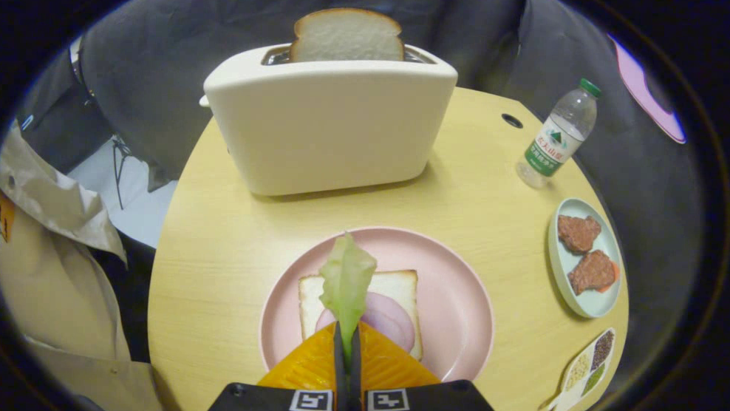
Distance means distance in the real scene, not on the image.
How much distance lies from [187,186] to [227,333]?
0.765ft

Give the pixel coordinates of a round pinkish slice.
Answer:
(389, 318)

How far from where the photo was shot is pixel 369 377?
0.074 m

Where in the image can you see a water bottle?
[559, 134]

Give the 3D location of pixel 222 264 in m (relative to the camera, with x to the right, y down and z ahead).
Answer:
(-0.148, 0.067, 0.215)

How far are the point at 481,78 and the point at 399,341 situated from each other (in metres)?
0.823

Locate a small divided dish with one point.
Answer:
[587, 372]

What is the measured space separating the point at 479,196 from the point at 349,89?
224 millimetres

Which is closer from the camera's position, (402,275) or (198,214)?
(402,275)

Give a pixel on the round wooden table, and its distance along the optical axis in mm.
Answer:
[219, 250], 223 mm

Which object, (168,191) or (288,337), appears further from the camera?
(168,191)

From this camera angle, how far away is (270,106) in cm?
15.1

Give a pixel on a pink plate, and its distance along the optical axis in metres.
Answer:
(455, 301), 0.194 metres

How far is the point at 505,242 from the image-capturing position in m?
0.255

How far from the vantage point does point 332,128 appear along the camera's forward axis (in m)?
0.185

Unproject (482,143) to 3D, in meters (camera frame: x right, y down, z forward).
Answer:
(0.198, -0.125, 0.363)

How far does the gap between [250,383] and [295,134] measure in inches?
10.22

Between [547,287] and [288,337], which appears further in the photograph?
[547,287]

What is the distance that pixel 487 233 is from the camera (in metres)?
0.260

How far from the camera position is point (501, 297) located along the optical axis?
0.214 m

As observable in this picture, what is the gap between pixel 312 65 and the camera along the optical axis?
0.139 meters

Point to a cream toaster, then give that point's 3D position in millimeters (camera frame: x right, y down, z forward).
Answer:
(329, 127), at (-27, -72, 184)

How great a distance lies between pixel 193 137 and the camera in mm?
808
